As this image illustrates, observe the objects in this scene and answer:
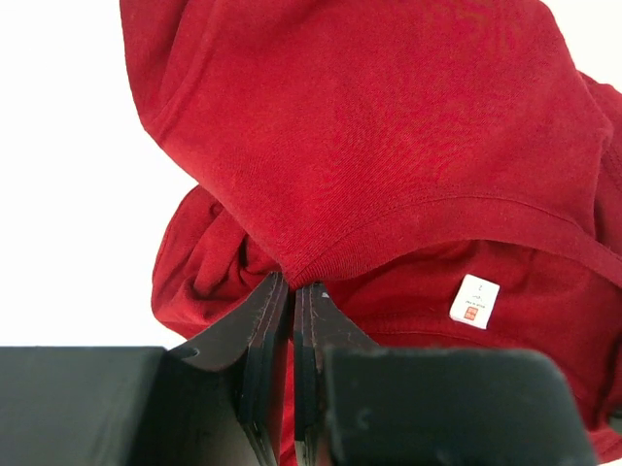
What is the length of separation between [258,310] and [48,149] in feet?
0.64

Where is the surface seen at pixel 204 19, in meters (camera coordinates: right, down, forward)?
(-0.049, -0.105, 0.180)

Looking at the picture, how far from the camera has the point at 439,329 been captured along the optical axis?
18.9cm

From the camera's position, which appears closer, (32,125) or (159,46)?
(159,46)

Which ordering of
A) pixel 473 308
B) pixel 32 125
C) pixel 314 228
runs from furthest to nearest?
pixel 32 125 → pixel 473 308 → pixel 314 228

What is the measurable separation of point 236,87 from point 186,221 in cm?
8.4

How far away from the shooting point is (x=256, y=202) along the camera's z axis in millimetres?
159

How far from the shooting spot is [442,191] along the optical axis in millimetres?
164

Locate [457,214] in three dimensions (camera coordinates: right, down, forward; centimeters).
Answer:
(6.6, -1.1, 16.6)

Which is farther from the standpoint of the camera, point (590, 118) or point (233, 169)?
point (590, 118)

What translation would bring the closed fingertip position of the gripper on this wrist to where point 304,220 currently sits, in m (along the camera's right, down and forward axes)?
(0.004, -0.024, 0.002)

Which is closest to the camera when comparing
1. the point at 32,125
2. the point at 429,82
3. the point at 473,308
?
the point at 429,82

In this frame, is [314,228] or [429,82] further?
[429,82]

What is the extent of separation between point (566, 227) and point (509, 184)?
3.8 cm

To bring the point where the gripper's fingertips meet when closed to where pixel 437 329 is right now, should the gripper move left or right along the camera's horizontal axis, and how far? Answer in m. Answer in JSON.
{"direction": "right", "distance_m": 0.071}

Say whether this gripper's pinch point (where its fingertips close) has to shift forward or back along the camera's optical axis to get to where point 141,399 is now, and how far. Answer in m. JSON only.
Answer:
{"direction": "back", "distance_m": 0.116}

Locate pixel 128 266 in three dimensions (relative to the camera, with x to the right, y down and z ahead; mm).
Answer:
(-110, 17, 233)

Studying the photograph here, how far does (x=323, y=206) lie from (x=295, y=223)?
0.01 m

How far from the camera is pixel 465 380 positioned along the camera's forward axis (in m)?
0.03

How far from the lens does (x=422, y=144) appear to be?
0.16 m

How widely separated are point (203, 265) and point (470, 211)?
14.3 cm

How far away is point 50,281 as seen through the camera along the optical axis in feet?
0.77

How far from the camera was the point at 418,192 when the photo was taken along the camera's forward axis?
0.16 meters

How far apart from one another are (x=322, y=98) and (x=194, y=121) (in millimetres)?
63

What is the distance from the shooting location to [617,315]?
0.20m

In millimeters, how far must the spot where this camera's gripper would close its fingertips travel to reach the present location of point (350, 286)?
46

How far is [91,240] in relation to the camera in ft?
0.75
